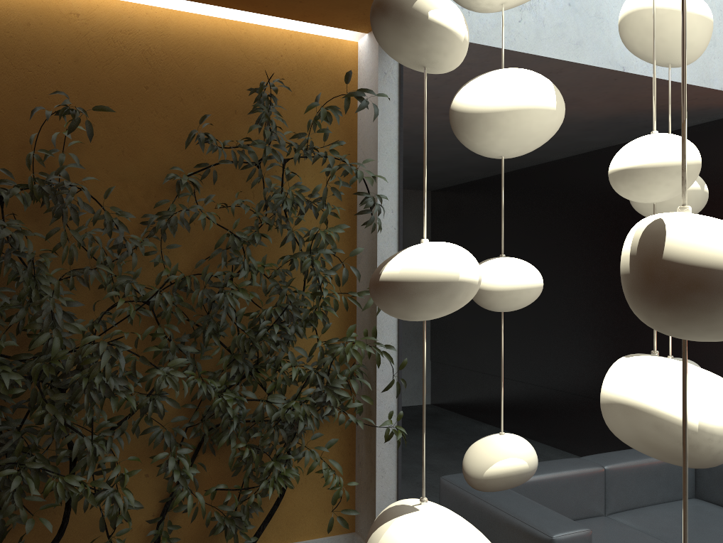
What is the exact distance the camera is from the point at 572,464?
3653 millimetres

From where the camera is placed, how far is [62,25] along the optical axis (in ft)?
9.11

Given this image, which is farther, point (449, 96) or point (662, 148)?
point (449, 96)

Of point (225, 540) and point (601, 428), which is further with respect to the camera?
point (601, 428)

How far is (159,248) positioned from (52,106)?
0.76 m

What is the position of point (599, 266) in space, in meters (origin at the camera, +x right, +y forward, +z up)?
(2.27, 6.02, 0.04)

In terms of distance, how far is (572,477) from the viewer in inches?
139

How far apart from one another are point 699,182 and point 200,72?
2748mm

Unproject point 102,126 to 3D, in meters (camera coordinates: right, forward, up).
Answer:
(-1.17, 2.84, 0.65)

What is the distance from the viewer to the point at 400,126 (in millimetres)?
3169

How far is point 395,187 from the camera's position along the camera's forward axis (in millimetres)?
3163

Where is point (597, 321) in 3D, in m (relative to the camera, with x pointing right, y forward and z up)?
(2.26, 6.03, -0.48)

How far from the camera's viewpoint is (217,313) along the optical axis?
289 cm

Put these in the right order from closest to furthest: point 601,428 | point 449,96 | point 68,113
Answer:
point 68,113
point 449,96
point 601,428

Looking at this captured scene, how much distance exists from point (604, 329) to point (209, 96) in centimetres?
442

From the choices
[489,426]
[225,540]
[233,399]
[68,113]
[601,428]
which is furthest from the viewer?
[489,426]

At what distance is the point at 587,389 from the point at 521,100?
6.01 meters

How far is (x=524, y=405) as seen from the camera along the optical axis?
7015 mm

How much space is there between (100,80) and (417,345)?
6.55 meters

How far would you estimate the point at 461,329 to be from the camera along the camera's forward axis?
815cm

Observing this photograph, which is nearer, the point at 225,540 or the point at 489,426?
the point at 225,540

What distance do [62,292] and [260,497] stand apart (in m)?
1.21

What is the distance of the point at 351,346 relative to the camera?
9.85 ft
